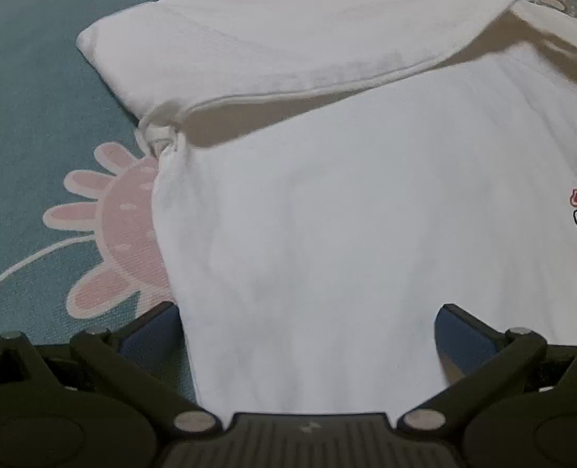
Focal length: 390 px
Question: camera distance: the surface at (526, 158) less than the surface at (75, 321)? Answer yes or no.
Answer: No.

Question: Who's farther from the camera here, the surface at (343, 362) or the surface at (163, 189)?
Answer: The surface at (163, 189).

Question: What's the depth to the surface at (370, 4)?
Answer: 0.268 metres.

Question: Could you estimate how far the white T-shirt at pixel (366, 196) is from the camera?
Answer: 0.173 metres.

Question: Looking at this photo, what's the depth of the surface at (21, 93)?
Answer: 0.199 metres.

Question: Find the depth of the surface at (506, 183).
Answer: 0.186 metres.

